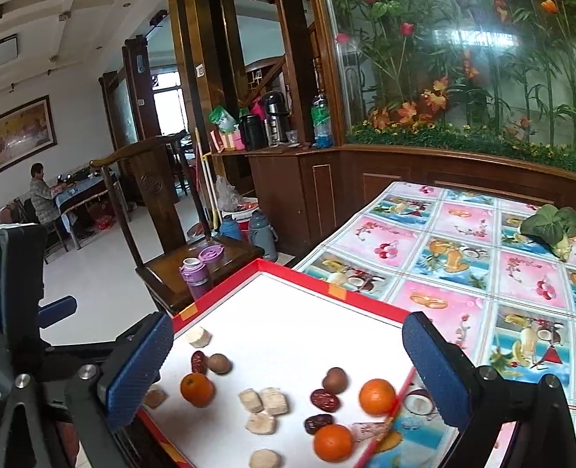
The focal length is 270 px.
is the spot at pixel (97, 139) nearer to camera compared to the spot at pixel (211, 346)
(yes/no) no
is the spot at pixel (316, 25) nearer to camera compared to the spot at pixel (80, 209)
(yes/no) yes
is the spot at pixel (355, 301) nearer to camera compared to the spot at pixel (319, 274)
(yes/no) yes
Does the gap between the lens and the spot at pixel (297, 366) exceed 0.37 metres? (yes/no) no
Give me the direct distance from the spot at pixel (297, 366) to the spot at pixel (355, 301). 0.106 metres
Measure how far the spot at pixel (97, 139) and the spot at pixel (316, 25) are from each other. 4.403 metres
